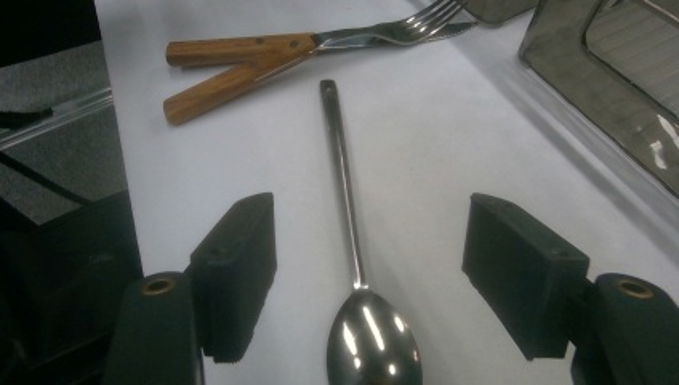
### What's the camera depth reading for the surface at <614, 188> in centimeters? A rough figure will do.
17 cm

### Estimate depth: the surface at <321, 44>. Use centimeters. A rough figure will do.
21 cm

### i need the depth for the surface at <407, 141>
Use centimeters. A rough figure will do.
19 cm

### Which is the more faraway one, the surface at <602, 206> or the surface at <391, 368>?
The surface at <602, 206>

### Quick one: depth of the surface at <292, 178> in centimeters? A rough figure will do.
19 cm

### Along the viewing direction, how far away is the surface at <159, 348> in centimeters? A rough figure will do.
5 cm

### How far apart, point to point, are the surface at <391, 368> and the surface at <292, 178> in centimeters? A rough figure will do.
10 cm

